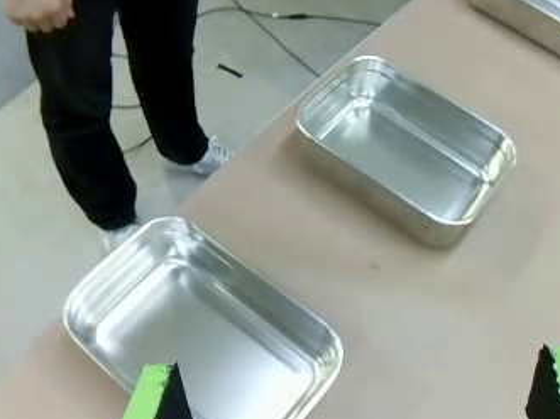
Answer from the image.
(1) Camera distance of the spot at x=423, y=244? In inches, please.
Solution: 21.0 in.
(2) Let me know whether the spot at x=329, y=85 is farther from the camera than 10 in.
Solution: Yes.
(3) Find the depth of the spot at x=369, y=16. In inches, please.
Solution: 81.5 in.
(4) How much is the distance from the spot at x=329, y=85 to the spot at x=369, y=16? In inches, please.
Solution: 64.0 in.
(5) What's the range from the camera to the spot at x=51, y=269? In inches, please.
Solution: 59.6 in.
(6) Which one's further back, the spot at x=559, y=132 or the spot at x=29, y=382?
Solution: The spot at x=559, y=132.
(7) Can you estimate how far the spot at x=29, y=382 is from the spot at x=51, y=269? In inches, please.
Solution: 44.8 in.
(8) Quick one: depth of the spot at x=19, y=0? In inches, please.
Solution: 29.6 in.
